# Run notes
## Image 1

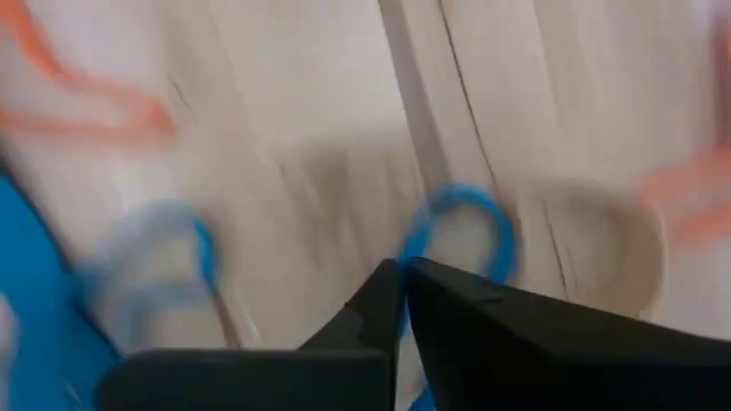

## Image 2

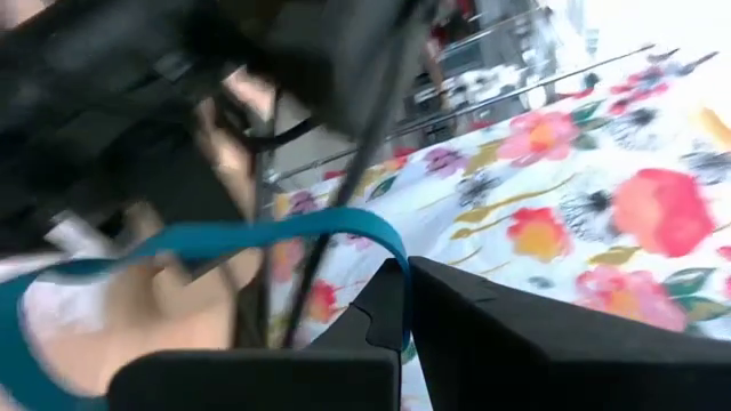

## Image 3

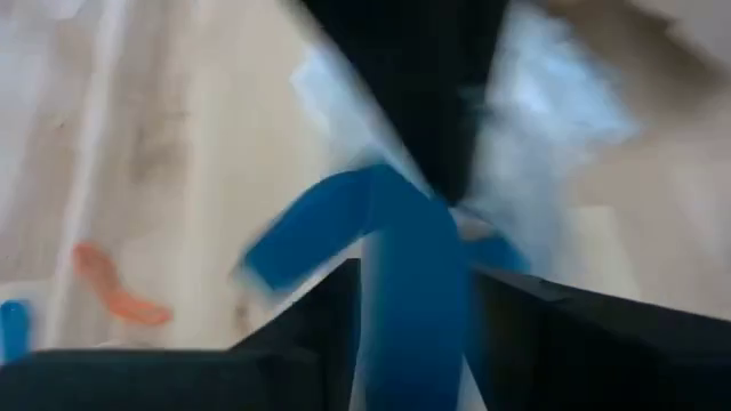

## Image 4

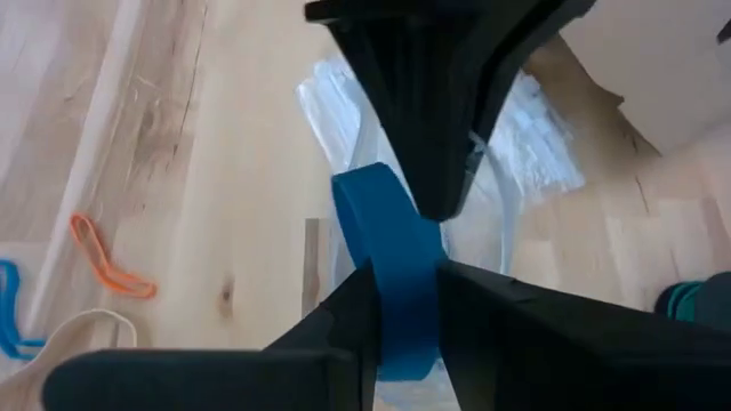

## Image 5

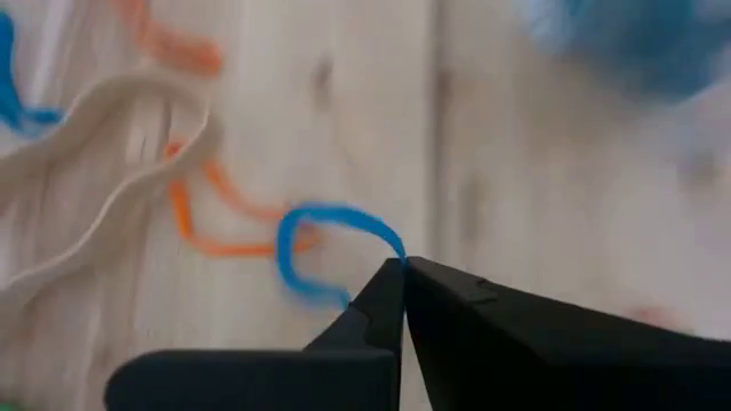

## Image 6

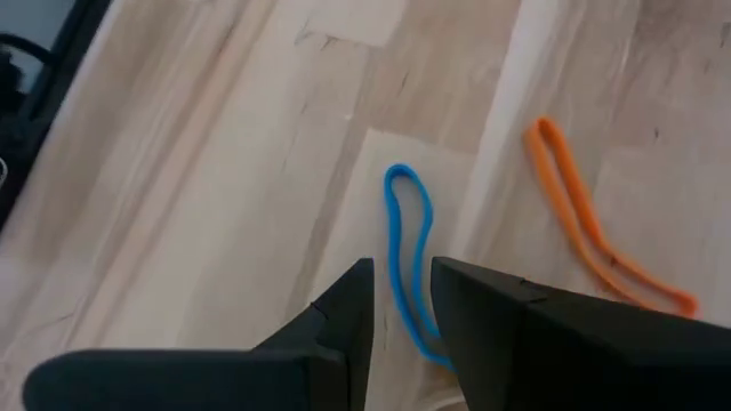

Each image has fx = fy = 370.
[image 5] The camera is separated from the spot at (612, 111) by 7.2 inches.
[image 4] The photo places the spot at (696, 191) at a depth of 11.0 inches.
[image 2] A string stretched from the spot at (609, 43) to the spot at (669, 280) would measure 98.4 inches.
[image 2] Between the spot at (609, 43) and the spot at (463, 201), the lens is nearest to the spot at (463, 201).
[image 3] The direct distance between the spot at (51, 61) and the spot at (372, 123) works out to 11.1 inches.
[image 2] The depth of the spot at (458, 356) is 2.5 inches.
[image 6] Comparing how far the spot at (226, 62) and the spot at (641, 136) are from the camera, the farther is the spot at (226, 62).
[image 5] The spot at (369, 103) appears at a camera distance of 6.7 inches.
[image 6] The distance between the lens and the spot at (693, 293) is 4.8 inches.
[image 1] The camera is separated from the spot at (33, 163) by 4.3 inches.
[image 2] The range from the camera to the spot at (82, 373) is 11.3 inches.
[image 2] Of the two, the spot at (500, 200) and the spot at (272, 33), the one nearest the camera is the spot at (272, 33).
